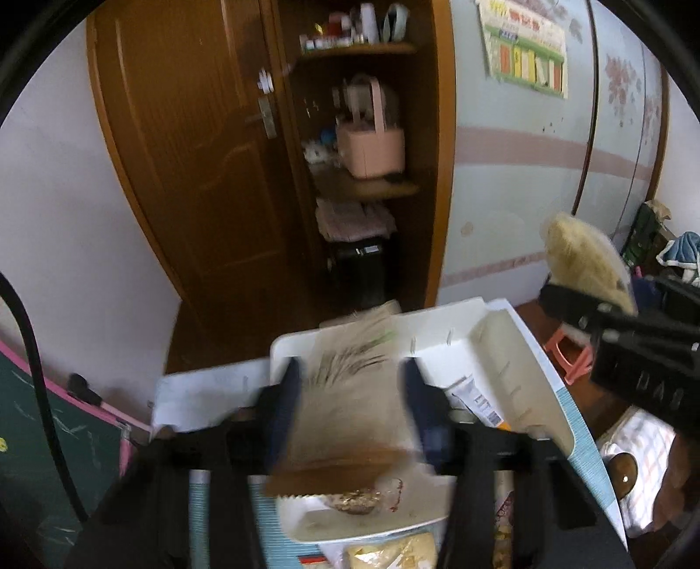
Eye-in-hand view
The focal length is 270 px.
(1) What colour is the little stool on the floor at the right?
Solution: The stool is a reddish orange.
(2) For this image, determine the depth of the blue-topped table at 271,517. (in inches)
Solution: That's 9.5 inches.
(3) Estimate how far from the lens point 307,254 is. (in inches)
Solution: Its depth is about 58.9 inches.
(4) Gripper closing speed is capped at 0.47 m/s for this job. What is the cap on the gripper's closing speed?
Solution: 0.47 m/s
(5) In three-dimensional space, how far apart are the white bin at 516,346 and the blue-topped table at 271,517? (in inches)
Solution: I'd say 15.1 inches.
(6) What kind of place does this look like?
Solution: A room in a home
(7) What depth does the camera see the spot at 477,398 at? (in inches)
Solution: 12.3 inches from the camera.
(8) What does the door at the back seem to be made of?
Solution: Brown wood
